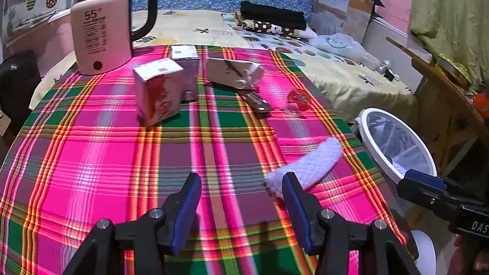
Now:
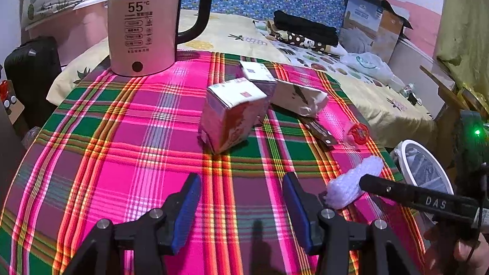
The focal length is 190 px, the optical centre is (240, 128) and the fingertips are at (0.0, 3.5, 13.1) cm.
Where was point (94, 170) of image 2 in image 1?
[58, 148]
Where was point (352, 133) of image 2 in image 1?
[295, 101]
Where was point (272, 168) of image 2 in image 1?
[199, 135]
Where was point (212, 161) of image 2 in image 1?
[145, 132]
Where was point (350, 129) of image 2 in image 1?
[289, 96]
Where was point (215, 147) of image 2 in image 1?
[147, 120]
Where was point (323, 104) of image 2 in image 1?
[257, 74]
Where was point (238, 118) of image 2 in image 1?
[161, 92]
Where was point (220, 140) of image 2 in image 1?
[148, 113]
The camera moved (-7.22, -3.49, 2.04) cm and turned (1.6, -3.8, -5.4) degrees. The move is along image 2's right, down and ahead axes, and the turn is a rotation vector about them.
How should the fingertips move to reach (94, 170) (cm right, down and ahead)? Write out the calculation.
Same point in image 1: (58, 148)
Lens distortion: too large to triangulate
Depth: about 15.1 cm
Right of the camera: about -15.2 cm
Down from the camera: about 4.3 cm
From the fingertips = (right, down, depth) - fingertips = (-15.2, 4.3, 15.1) - (0.0, 3.5, 13.1) = (-15.2, 0.8, 2.0) cm
If I closed now, would that point be between the fingertips? no
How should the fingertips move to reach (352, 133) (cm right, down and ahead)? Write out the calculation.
Same point in image 1: (295, 101)
Lens distortion: too large to triangulate
Depth: about 25.7 cm
Right of the camera: about 17.3 cm
Down from the camera: about 0.8 cm
From the fingertips = (right, down, depth) - fingertips = (17.3, 0.8, 25.7) - (0.0, 3.5, 13.1) = (17.3, -2.7, 12.6) cm
If I closed now, would that point be between the fingertips? no
